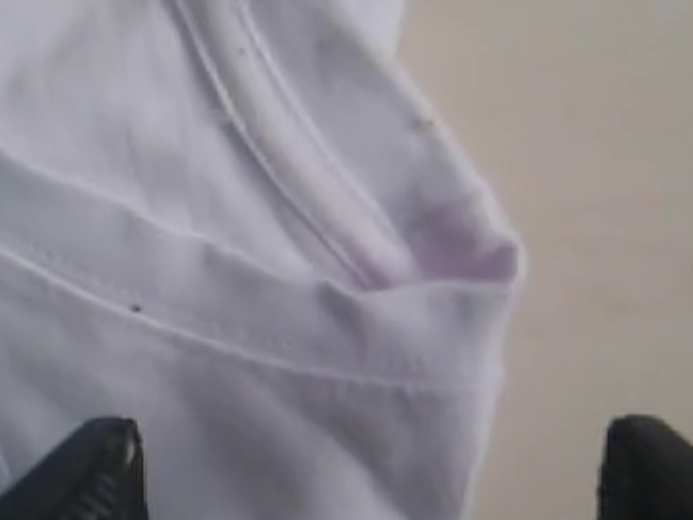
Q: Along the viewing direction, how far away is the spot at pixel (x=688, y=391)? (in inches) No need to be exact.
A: 6 inches
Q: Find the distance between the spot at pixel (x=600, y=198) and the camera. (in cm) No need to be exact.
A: 15 centimeters
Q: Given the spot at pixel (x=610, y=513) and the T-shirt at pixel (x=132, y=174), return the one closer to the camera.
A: the spot at pixel (x=610, y=513)
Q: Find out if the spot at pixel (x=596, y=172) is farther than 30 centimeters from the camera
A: no
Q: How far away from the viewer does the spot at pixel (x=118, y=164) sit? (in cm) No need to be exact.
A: 15 centimeters
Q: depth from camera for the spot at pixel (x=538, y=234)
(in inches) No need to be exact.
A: 6 inches
